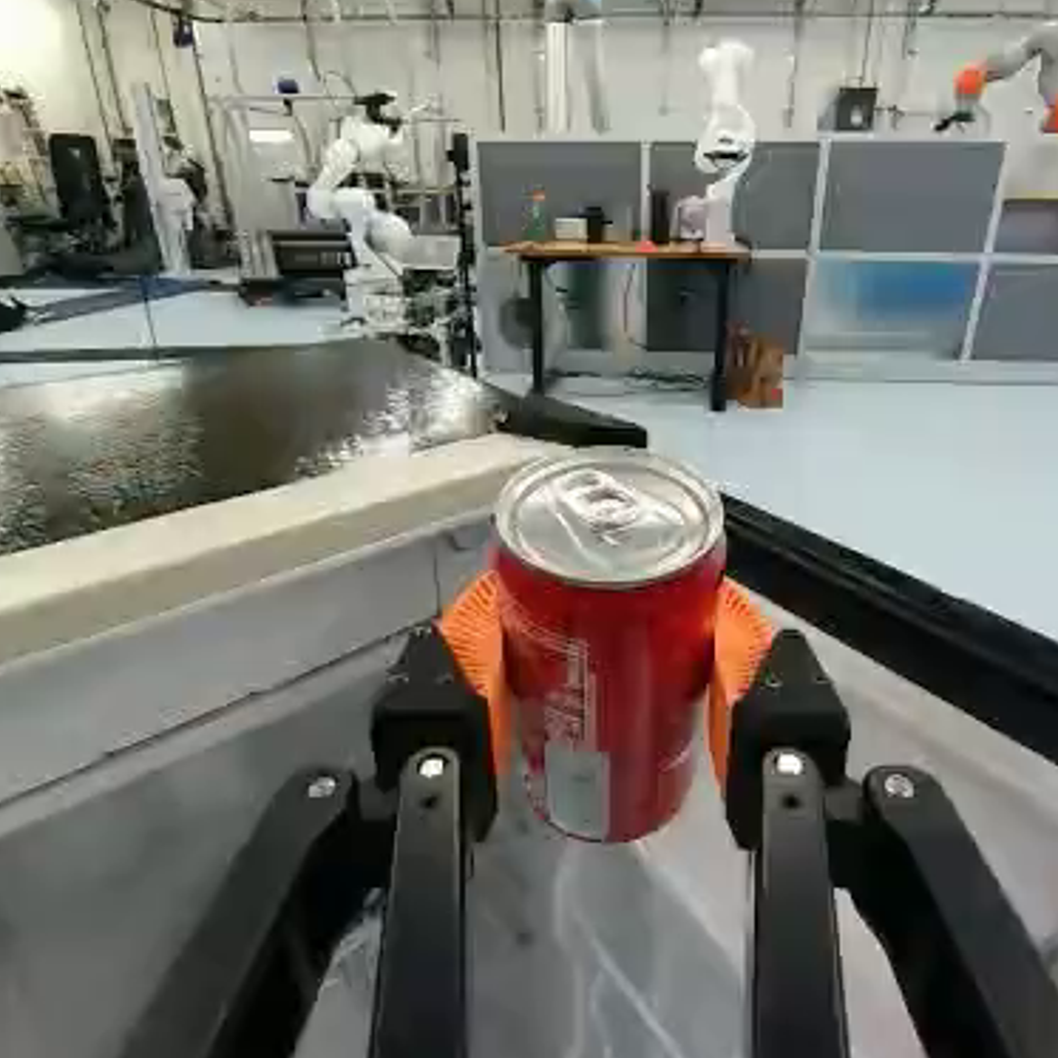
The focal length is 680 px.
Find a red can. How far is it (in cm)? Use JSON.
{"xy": [619, 704], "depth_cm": 17.0}
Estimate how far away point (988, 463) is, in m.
2.601
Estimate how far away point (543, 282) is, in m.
3.261
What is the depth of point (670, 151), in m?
3.307
